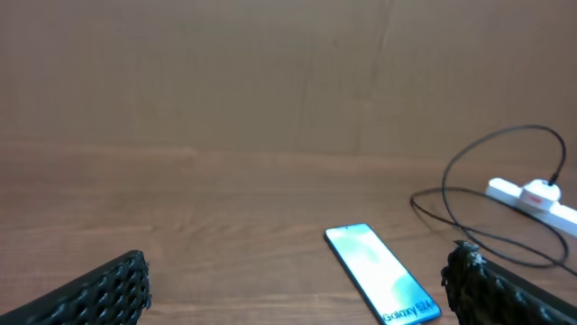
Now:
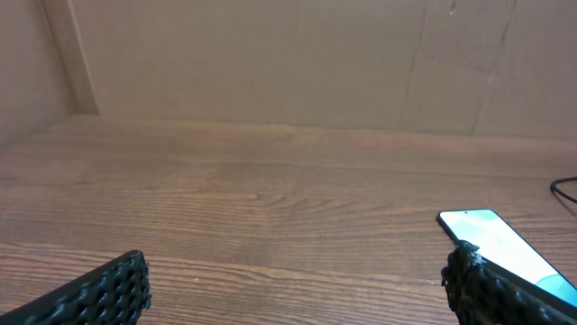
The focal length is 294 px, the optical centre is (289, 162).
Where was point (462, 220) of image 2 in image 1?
[343, 236]
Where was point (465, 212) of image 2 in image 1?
[346, 228]
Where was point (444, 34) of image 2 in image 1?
[329, 71]
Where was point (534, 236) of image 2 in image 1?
[395, 244]
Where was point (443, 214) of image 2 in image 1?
[328, 231]
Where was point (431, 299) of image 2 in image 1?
[315, 311]
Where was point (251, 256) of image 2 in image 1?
hidden
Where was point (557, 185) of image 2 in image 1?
[414, 198]
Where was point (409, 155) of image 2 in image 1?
[303, 177]
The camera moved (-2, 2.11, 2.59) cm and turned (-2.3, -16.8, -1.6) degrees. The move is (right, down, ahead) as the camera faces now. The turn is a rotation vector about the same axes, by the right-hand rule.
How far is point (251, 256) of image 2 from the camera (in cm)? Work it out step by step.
In image 1: hidden, so can't triangulate
Depth ≈ 31.6 cm
